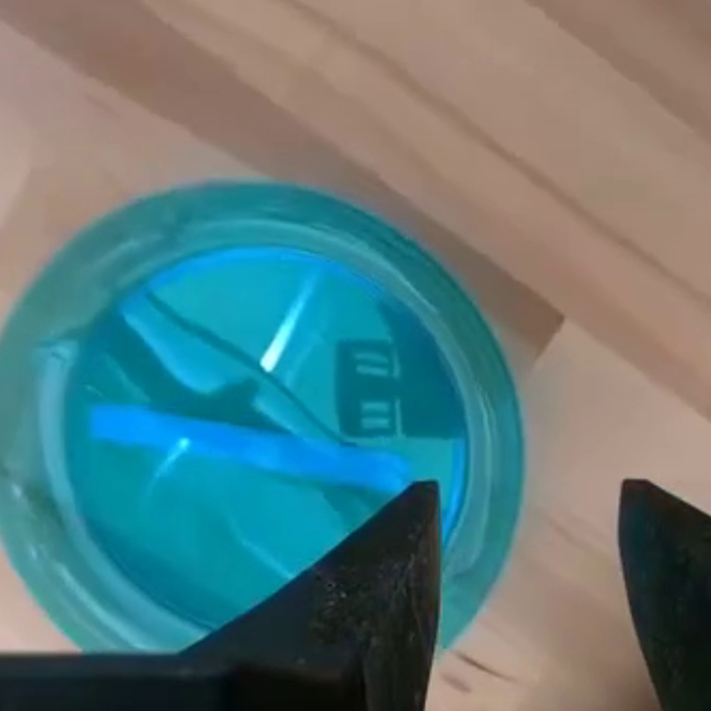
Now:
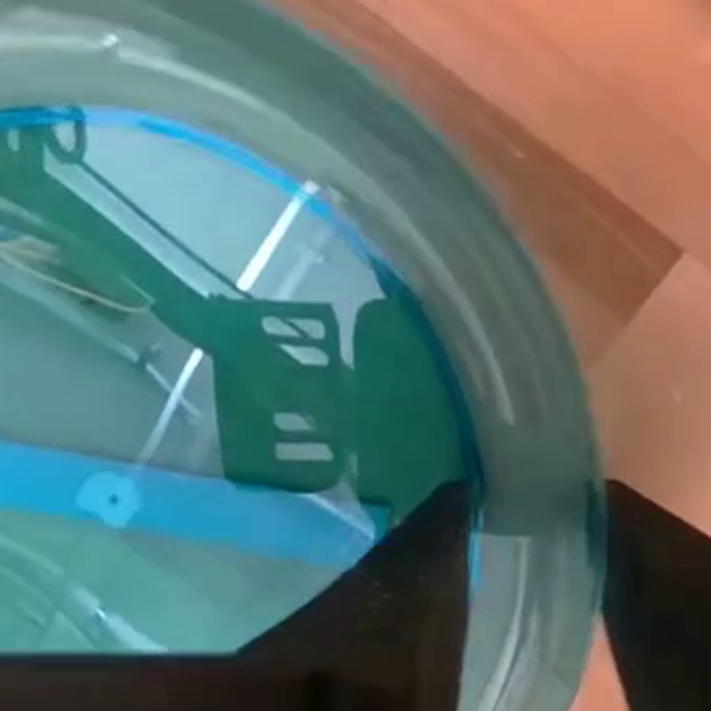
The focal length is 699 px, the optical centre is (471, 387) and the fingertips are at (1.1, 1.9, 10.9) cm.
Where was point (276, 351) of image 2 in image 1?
[357, 368]
